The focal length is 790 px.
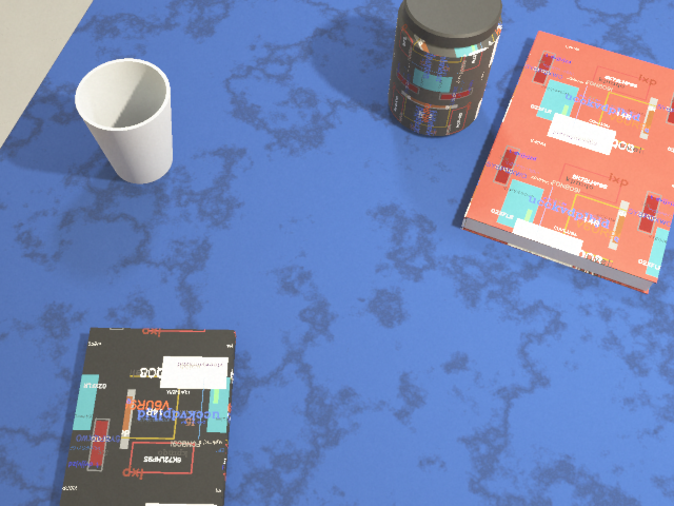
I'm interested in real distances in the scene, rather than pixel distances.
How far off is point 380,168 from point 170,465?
0.33 meters

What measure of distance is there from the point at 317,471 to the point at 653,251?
0.34m

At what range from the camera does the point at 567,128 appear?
74.0cm

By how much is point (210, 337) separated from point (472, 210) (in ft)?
0.82

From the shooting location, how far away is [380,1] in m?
0.85

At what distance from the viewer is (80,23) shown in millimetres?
823

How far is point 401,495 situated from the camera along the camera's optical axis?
1.929ft

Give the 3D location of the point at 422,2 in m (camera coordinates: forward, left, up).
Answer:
(0.664, -0.071, 0.209)

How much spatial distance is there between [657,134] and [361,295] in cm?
31.7

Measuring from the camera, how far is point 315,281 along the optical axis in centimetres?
67.6

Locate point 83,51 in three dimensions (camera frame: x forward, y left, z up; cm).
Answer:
(80.4, 26.0, 20.7)

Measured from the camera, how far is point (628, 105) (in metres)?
0.76

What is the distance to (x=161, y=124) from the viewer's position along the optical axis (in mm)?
663

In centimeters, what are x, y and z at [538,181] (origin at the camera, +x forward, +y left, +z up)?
(70.9, -17.8, 6.3)

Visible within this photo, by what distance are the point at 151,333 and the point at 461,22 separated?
14.11 inches

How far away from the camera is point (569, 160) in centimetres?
72.1

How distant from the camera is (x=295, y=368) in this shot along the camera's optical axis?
63.6 centimetres
